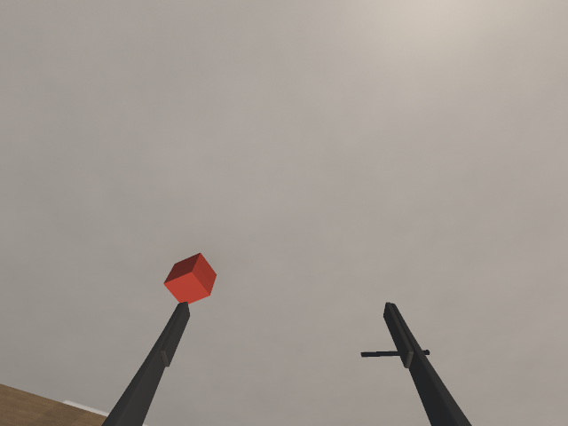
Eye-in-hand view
**Question:** Straight-line distance, point (314, 222) to the cube at (191, 280)?
A) 0.028 m
B) 0.103 m
C) 0.067 m
D) 0.043 m
**Answer:** B

**Question:** For this image, determine the depth of point (380, 91).
A) 0.175 m
B) 0.291 m
**Answer:** A

**Question:** Please report the distance between the lens and the cube at (191, 280).
A) 0.206 m
B) 0.852 m
C) 0.419 m
D) 1.732 m
**Answer:** A

**Question:** Which is closest to the camera between point (150, 40) and point (415, 201)?
A) point (150, 40)
B) point (415, 201)
**Answer:** A

